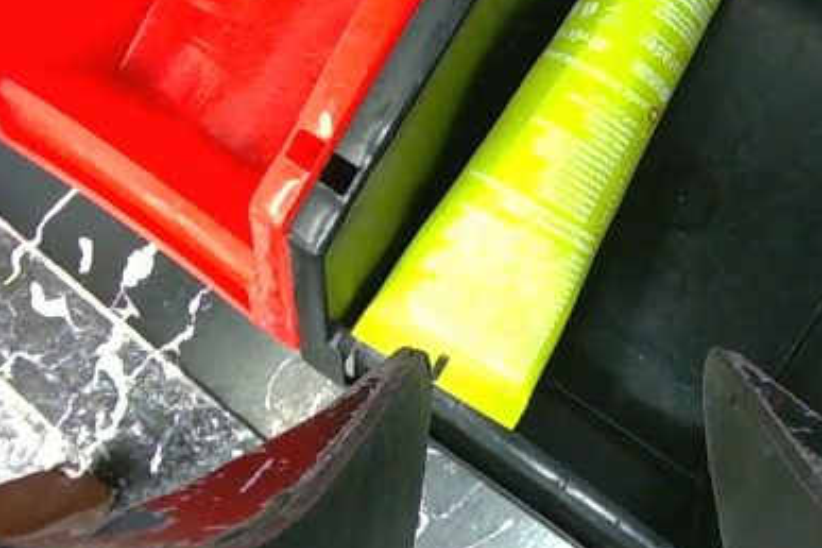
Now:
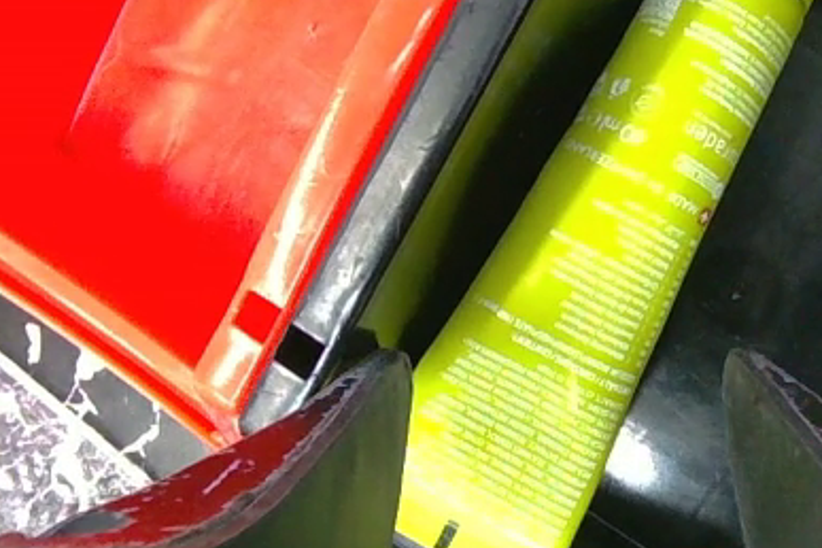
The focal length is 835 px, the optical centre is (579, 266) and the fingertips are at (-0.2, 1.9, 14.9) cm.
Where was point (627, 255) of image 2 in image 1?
[592, 138]
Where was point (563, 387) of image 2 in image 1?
[539, 243]
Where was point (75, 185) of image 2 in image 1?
[130, 106]
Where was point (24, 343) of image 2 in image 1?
[76, 255]
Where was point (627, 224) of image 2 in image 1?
[593, 112]
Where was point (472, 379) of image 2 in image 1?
[466, 235]
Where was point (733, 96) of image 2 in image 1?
[678, 19]
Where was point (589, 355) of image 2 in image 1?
[560, 216]
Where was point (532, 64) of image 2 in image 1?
out of view
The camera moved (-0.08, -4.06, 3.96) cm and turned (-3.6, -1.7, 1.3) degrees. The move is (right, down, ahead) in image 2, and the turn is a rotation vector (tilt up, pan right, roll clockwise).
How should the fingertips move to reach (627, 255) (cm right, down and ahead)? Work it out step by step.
Same point in image 1: (592, 138)
Lens distortion: small
With the camera's turn undone = (592, 138) rotated by (3.6, 1.7, -1.3) degrees = (614, 83)
Disparity in y = 83 - 255 = -172 px
Pixels from centre = 83 - 266 = -183 px
Depth = (focal length * move down - pixels from centre * move ahead) / disparity = (835 * (-4.06) - (-183) * 3.96) / (-172) = (-3390.1 - (-724.68)) / (-172) = -2665.42 / (-172) = 15.5 cm
Right of the camera = (x - centre x) * depth / focal length = (627 - 579) * 15.5 / 835 = 0.9 cm
Down from the camera = (y - centre y) * depth / focal length = (255 - 266) * 15.5 / 835 = -0.2 cm
Offset = (right, down, depth) - fingertips = (0.9, -0.2, 15.5) - (-0.2, 1.9, 14.9) = (1.1, -2.1, 0.6) cm
Between the fingers? no
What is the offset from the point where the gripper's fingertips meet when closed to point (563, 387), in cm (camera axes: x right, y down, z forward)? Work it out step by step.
Same point in image 1: (539, 243)
Lens distortion: small
With the camera's turn undone = (539, 243) rotated by (3.6, 1.7, -1.3) degrees = (563, 191)
Disparity in y = 191 - 387 = -196 px
Pixels from centre = 191 - 266 = -75 px
Depth = (focal length * move down - pixels from centre * move ahead) / disparity = (835 * (-4.06) - (-75) * 3.96) / (-196) = (-3390.1 - (-297)) / (-196) = -3093.1 / (-196) = 15.8 cm
Right of the camera = (x - centre x) * depth / focal length = (563 - 579) * 15.8 / 835 = -0.3 cm
Down from the camera = (y - centre y) * depth / focal length = (387 - 266) * 15.8 / 835 = 2.3 cm
Offset = (right, down, depth) - fingertips = (-0.3, 2.3, 15.8) - (-0.2, 1.9, 14.9) = (-0.1, 0.4, 0.9) cm
Between the fingers? yes
